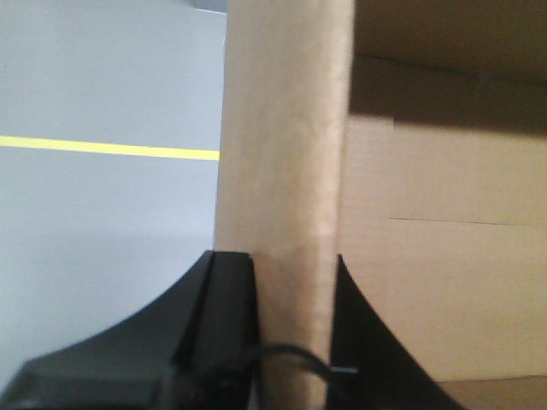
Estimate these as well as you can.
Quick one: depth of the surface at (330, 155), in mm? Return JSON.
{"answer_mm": 79}
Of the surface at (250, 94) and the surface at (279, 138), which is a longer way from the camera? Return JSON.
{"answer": "surface at (250, 94)"}
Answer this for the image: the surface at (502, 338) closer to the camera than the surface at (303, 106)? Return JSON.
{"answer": false}
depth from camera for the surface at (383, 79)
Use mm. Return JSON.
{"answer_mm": 344}
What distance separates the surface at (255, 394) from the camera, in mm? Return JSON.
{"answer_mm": 90}
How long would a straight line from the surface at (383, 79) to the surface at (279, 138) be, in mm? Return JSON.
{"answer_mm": 274}
